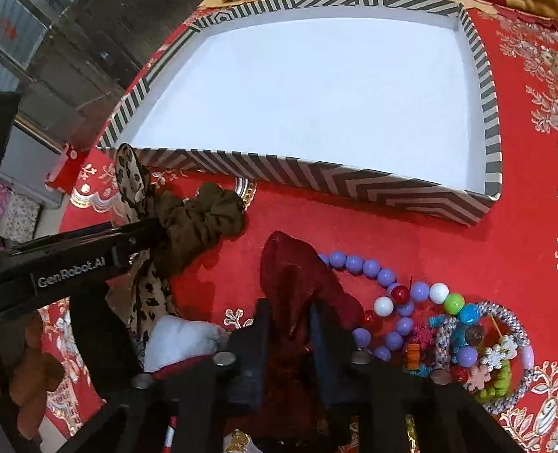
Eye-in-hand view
* **camera depth of the point at (433, 116) (mm):** 147
* **farther of the point at (406, 35) and the dark red bow at pixel (296, 274):** point at (406, 35)
* **viewer distance to the point at (369, 380) (mm):** 64
* **lens-to-point at (399, 170) distance (mm):** 143
* **the point at (254, 53) depth from viewpoint (mm):** 238
* **the point at (408, 152) depth (mm):** 145
* **distance from the point at (369, 380) to the dark red bow at pixel (296, 274) (mm):** 58
* **the point at (402, 169) depth from viewpoint (mm):** 143
